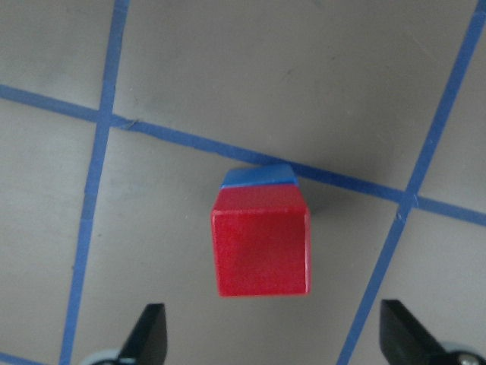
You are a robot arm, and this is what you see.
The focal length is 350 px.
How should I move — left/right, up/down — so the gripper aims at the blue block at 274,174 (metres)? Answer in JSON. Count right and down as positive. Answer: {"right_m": 0.008, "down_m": -0.054}
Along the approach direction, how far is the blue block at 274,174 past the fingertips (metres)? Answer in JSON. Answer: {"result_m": 0.080}
